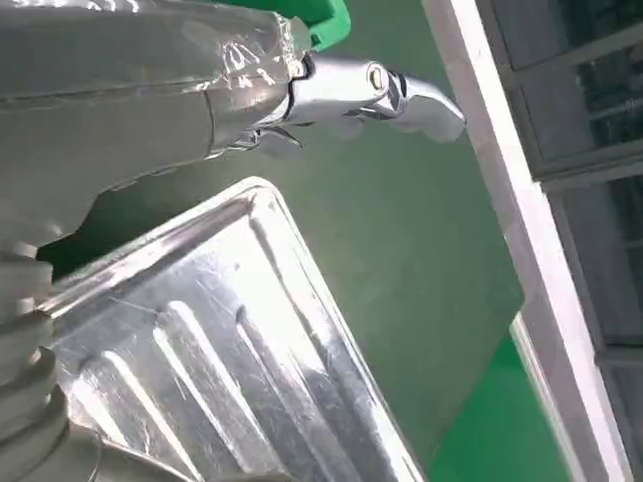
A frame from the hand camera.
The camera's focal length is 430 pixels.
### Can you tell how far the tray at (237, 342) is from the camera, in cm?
Roughly 27 centimeters.

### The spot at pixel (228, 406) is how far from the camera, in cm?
Roughly 26 centimeters.

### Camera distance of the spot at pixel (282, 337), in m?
Roughly 0.29 meters.

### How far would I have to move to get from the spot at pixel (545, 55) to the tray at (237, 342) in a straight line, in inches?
Roughly 93 inches.

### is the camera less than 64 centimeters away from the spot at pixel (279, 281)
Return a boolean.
True

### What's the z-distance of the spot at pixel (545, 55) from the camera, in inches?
Roughly 81 inches.

